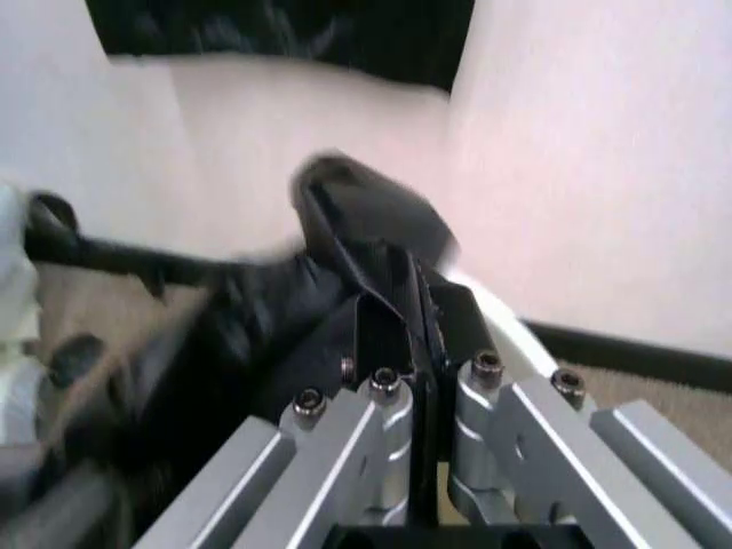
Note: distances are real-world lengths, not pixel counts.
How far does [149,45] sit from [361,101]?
0.200 meters

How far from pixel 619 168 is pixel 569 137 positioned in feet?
0.208

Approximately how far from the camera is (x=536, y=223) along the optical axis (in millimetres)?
438

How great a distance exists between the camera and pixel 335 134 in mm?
415

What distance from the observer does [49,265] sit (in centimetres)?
58.5

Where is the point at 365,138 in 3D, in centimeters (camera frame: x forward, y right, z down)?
(41.3, 0.5, -11.5)

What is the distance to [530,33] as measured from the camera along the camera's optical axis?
327mm

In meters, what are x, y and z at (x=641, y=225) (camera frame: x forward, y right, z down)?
(0.416, 0.318, -0.044)

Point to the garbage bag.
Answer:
[263, 308]

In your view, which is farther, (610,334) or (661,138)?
(610,334)

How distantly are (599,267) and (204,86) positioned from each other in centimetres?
49.6

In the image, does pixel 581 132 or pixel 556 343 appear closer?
pixel 581 132

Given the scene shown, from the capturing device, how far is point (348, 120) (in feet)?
1.327

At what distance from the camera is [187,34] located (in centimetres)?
33.4

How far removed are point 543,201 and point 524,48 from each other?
0.139m

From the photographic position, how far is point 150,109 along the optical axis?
434mm

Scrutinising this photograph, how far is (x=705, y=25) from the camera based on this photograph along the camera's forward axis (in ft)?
0.996
